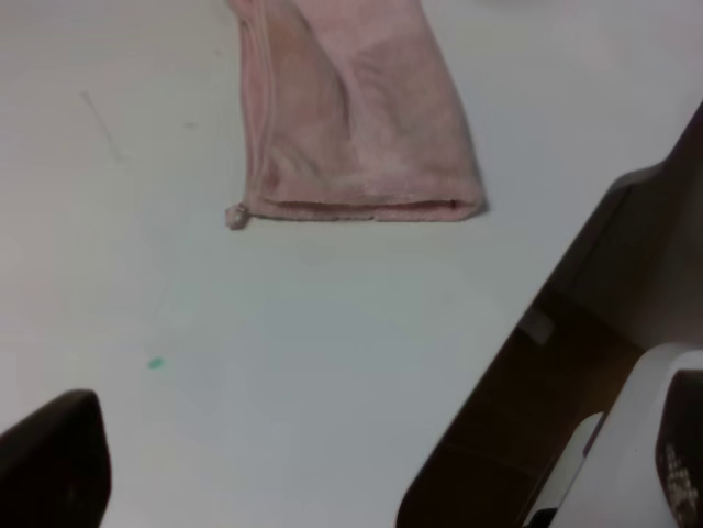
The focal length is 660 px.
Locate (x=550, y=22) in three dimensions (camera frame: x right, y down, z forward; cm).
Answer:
(18.6, -23.5, 64.5)

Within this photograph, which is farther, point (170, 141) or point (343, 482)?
point (170, 141)

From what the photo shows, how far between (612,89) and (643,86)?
0.03 metres

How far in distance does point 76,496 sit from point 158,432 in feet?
0.07

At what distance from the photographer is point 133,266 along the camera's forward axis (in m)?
0.45

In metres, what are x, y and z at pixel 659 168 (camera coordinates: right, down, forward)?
(0.253, -0.083, 0.562)

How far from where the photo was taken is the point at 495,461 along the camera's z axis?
1170 mm

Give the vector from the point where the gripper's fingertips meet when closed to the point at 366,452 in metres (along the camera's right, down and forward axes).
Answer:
(0.002, 0.078, 0.268)

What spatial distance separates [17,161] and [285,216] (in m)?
0.20

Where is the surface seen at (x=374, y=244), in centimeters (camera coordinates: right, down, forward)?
(1.2, -1.7, 47.8)

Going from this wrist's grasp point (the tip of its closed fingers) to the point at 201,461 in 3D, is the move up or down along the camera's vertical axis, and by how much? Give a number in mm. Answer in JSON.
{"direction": "down", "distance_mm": 79}

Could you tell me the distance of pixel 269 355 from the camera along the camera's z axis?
1.381 ft

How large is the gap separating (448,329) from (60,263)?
0.26 meters

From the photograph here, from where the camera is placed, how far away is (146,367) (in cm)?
40.9

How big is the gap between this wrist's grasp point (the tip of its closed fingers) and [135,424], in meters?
0.04

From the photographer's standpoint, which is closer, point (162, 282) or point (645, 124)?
point (162, 282)

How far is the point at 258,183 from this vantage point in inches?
18.28

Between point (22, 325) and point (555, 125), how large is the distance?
0.43 metres

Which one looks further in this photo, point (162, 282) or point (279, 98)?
point (279, 98)

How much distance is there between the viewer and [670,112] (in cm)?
58.7

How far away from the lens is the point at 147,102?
53.5cm

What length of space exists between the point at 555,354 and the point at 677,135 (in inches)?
30.83

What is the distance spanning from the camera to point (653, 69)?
0.62m

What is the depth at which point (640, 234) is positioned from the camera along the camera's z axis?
41.49 inches

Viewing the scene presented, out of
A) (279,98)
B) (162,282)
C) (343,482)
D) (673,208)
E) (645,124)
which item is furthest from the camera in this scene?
(673,208)

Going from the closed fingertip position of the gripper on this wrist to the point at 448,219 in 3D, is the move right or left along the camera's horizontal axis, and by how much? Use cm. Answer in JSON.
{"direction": "right", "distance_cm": 6.4}

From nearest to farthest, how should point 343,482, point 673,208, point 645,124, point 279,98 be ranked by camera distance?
point 343,482 < point 279,98 < point 645,124 < point 673,208
